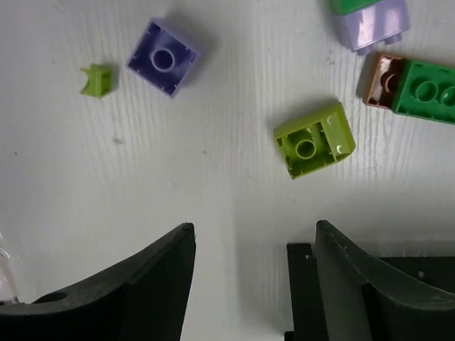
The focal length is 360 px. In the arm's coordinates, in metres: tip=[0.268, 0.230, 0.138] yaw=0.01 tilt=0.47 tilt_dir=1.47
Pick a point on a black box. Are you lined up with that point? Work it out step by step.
Black box: pixel (427, 267)
Spot straight below the gripper: (252, 152)
Gap right in the picture ≈ 0.124 m
Gap up in the picture ≈ -0.081 m
Picture right, in the arm's axes = (cos(yaw), sin(yaw)) = (cos(0.01), sin(0.01)) = (1.000, 0.010)
Picture up, in the arm's axes = (-sin(yaw), cos(yaw)) = (-0.010, 1.000)
Move = gap right × picture right + gap up × picture up = 0.124 × (1.000, 0.010) + (-0.081) × (-0.010, 1.000) = (0.125, -0.080) m
Target = tip + move = (0.268, 0.230) + (0.125, -0.080) = (0.393, 0.150) m
Distance to move = √(0.125² + (-0.080)²) = 0.148 m
Lined up (within 0.02 m)? 0.148 ≥ 0.02, so no
